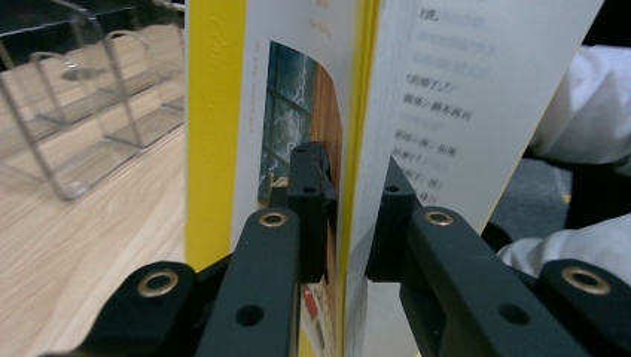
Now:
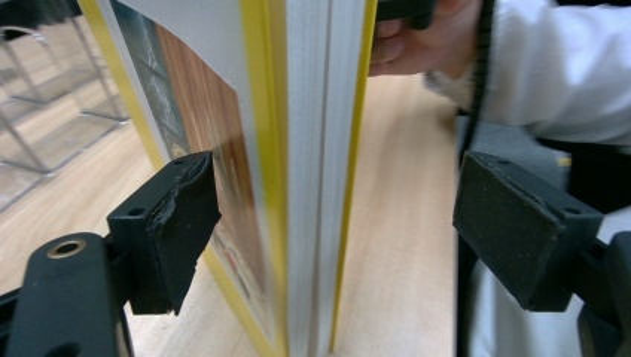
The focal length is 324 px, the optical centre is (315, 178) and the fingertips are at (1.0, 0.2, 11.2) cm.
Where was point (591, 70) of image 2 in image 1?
[587, 100]
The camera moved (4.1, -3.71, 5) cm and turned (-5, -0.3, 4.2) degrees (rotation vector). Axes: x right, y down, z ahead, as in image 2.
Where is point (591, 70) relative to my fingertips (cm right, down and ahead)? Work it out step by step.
Same point in image 1: (587, 100)
Lens distortion: small
Corrected for the turn = (587, 100) rotated by (5, 0.3, -4.2) degrees = (590, 48)
Disparity in y = 48 - 70 = -22 px
Pixels from centre = 48 - 178 = -130 px
Depth = (focal length × move down - pixels from centre × move ahead) / disparity = (324 × (-3.71) - (-130) × 5) / (-22) = (-1202.04 - (-650)) / (-22) = -552.04 / (-22) = 25.1 cm
Right of the camera ≈ 21.6 cm
Down from the camera ≈ -8.4 cm
From the fingertips = (right, down, depth) - fingertips = (21.6, -8.4, 25.1) - (1.0, 0.2, 11.2) = (20.6, -8.6, 13.9) cm
Between the fingers? no
